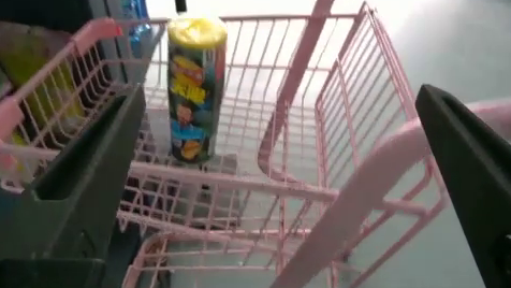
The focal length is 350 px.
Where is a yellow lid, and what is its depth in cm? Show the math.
Pixel: (194, 32)
Edges: (167, 32), (225, 34)
Apparent size = sqrt((225 - 167)^2 + (34 - 32)^2) = 58 px
True size: about 6.4 cm
Depth = focal length * true size / apparent size = 350 * 6.4 / 58 = 38.6 cm
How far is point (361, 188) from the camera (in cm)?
24.7
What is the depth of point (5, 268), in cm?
6.5
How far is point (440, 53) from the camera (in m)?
1.965
